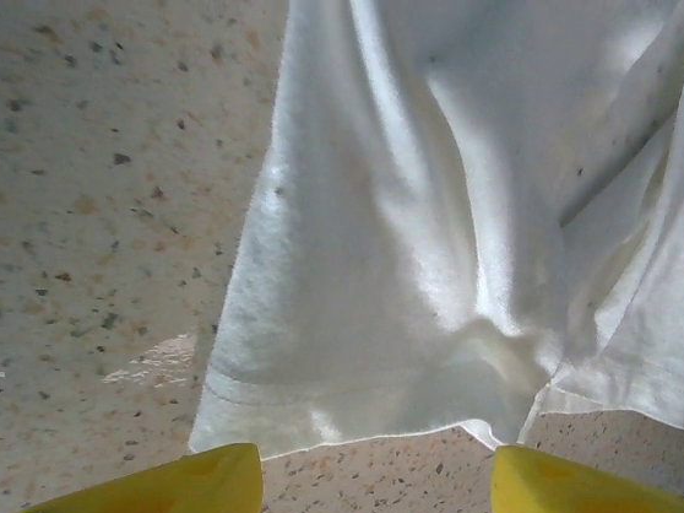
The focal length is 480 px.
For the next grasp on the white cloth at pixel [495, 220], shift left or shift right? right
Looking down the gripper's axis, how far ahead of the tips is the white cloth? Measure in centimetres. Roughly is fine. 7
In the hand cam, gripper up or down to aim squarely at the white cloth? up
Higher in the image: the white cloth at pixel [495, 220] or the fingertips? the white cloth at pixel [495, 220]
